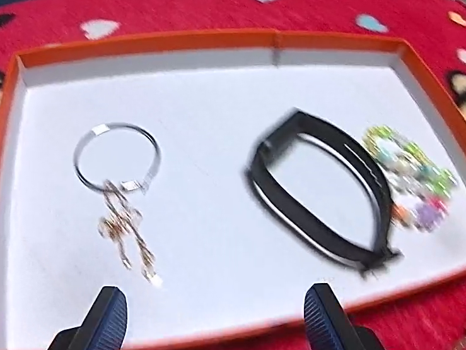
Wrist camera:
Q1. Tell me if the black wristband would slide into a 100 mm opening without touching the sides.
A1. yes

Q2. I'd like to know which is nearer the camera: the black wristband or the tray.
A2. tray

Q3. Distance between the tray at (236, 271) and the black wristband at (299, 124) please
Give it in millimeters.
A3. 94

